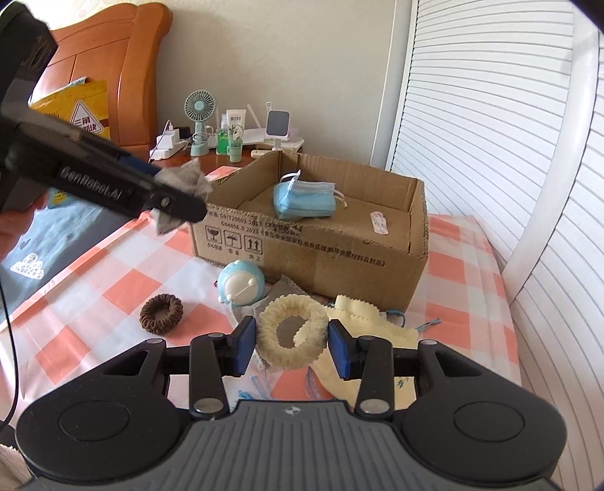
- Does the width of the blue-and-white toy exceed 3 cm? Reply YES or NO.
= YES
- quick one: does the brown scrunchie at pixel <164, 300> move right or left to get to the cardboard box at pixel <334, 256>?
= right
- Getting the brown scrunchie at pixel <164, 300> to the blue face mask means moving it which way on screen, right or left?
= right
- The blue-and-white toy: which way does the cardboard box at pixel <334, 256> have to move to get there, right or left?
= left
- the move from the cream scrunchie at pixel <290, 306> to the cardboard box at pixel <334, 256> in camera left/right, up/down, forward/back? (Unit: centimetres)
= right 3.8; up 2.9; forward 9.1
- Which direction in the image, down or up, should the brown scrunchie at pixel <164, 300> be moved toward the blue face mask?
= up
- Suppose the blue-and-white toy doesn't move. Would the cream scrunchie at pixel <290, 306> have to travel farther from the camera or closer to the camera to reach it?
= farther
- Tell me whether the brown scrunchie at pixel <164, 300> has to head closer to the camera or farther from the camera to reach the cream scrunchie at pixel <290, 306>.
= closer
